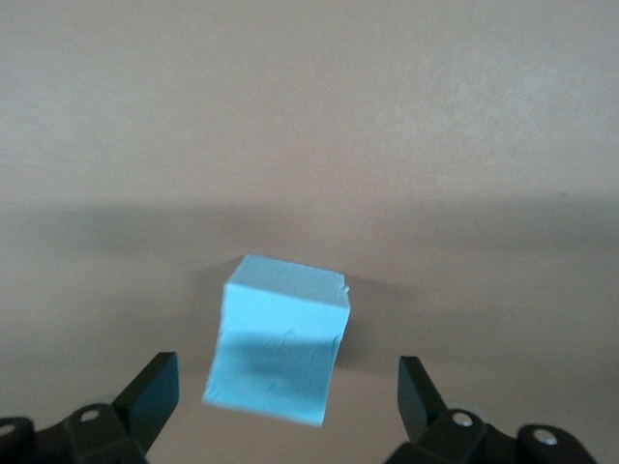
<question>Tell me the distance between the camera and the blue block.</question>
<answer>17.3 cm</answer>
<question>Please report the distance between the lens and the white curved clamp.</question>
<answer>I'd need a view that shows the white curved clamp, and this one doesn't.</answer>
